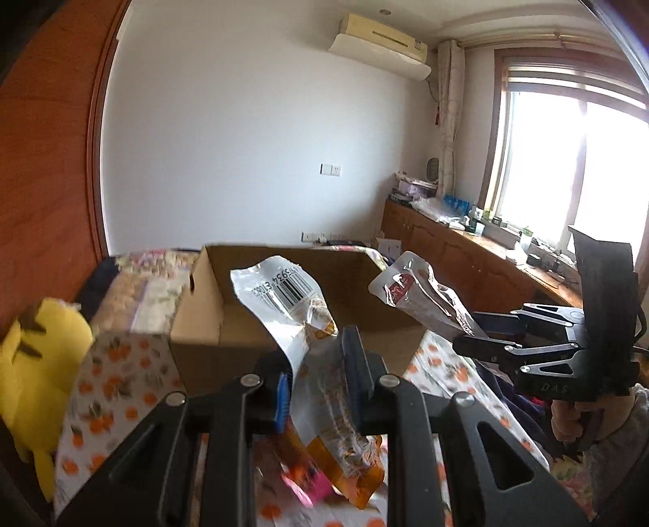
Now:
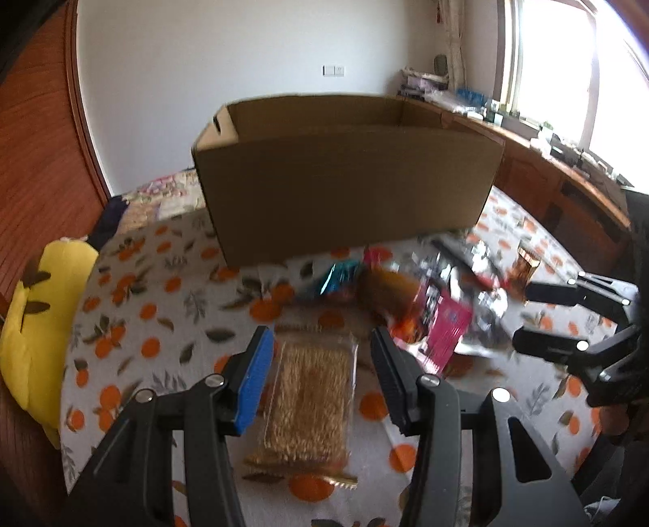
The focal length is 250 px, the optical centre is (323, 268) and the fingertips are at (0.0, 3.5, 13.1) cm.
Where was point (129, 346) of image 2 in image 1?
[116, 434]
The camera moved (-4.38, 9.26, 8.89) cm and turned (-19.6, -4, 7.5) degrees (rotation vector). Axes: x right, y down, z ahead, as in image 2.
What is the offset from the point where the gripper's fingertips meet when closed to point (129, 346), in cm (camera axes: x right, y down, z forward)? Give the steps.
Same point in image 1: (116, 434)
Lens distortion: too large to triangulate
Depth ≈ 16.3 cm
Right of the camera ≈ -17.1 cm
Down from the camera ≈ 6.9 cm
From the fingertips = (right, down, depth) - fingertips = (-17.1, 6.9, 16.3) - (0.0, 3.5, 13.1) = (-17.1, 3.4, 3.2) cm
Between the fingers? no
